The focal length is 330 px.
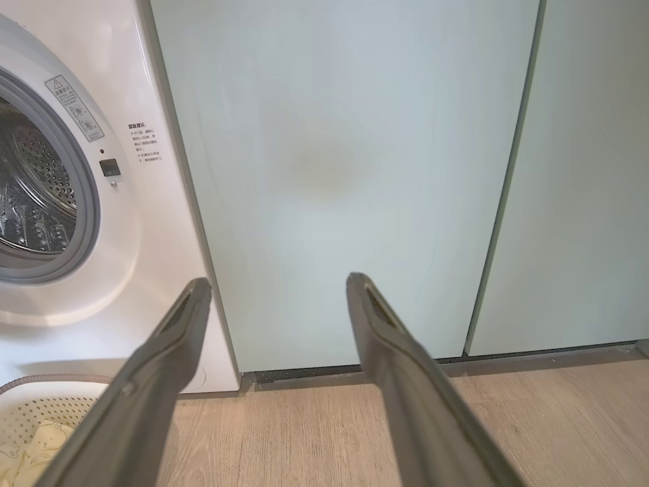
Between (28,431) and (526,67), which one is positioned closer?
(526,67)

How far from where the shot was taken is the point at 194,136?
38.7 centimetres

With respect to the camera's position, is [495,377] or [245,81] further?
[495,377]

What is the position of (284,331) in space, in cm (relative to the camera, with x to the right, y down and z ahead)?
(-6.7, 15.1, 56.4)

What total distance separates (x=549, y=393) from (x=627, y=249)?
11.70 inches

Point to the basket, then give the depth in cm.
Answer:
[18,419], 50.7 cm

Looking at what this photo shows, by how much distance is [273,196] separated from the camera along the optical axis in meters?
0.439

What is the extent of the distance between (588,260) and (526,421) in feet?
0.975

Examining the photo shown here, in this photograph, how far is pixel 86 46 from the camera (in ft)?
1.057

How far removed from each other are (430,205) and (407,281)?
0.127m

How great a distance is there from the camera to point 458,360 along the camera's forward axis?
25.92 inches

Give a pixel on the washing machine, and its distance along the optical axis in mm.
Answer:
[147, 224], 434 mm

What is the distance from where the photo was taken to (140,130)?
37.2cm

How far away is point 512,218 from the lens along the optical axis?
502 mm

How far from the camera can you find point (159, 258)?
46.3 cm

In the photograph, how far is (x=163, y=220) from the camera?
1.424 feet

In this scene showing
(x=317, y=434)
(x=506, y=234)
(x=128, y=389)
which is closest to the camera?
(x=128, y=389)

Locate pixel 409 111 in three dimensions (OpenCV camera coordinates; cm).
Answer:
(10.0, -15.6, 41.0)

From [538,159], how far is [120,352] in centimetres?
71.2
